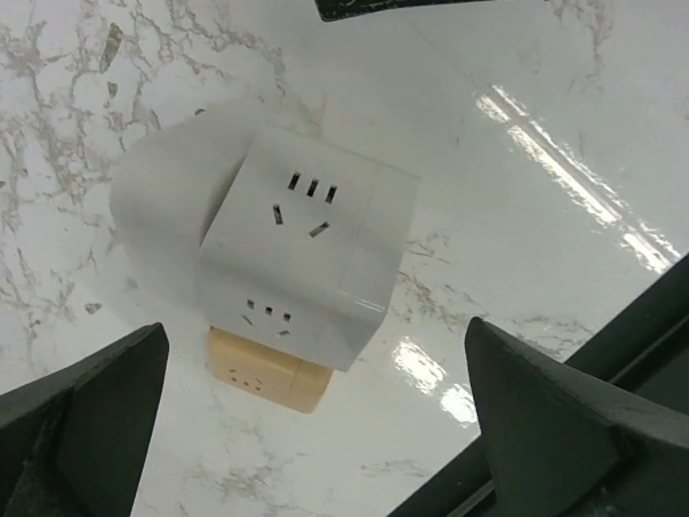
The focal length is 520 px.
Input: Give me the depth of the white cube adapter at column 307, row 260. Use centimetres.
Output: Around 15.7 cm.
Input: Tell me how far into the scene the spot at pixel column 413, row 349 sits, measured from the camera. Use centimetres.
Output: That's 29.6 cm.
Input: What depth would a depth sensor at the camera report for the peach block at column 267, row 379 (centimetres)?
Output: Roughly 23.6 cm.
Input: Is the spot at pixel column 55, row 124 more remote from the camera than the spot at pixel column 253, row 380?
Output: yep
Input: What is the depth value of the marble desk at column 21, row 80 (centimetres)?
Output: Around 28.5 cm.
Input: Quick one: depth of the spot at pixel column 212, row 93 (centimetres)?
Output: 27.9 cm or so.
